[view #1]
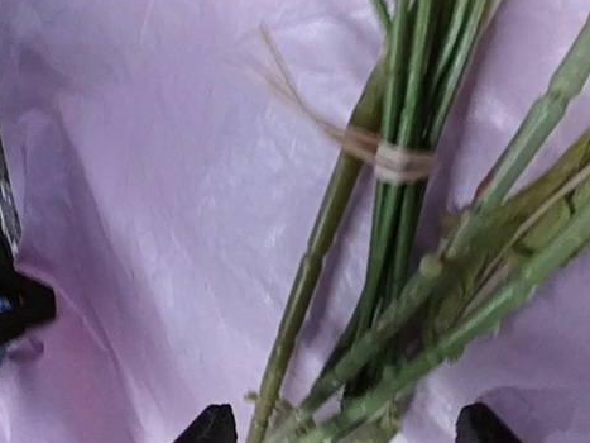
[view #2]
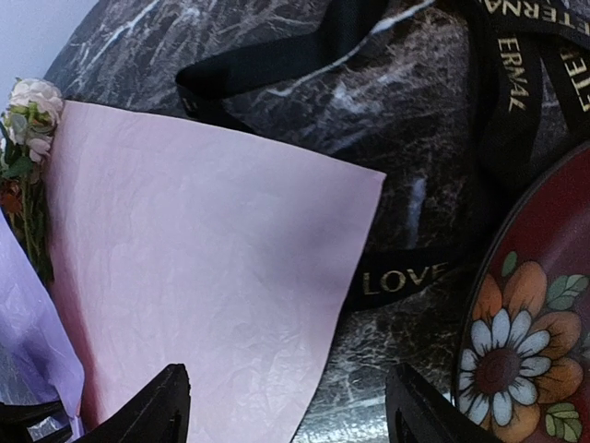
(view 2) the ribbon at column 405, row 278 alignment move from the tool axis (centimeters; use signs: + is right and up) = [+4.4, +2.0]
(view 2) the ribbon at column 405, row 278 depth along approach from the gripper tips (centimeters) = 3.0
